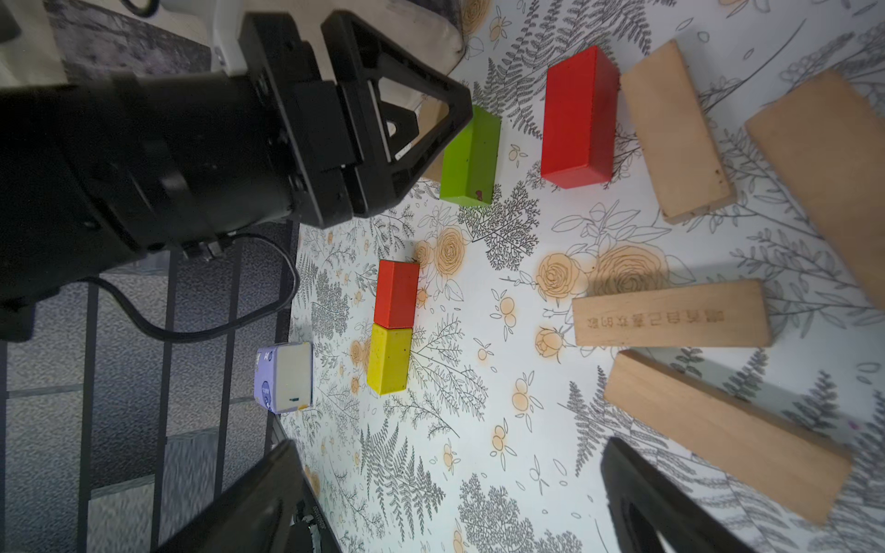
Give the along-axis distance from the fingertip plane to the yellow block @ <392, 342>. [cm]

17.6 cm.

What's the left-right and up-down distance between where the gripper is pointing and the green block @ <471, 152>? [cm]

Right: 1.6 cm, then up: 6.4 cm.

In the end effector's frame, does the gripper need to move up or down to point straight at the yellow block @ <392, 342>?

Down.

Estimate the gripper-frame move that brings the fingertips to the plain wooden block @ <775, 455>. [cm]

Right: 11.8 cm, then down: 1.5 cm, then forward: 1.1 cm.

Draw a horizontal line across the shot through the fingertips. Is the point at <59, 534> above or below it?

Below.

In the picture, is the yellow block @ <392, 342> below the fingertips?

No.

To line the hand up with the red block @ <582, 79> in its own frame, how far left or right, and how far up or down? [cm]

Right: 6.8 cm, then up: 10.2 cm.

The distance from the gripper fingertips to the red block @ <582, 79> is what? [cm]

17.4 cm.

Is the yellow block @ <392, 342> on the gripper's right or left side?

Left.

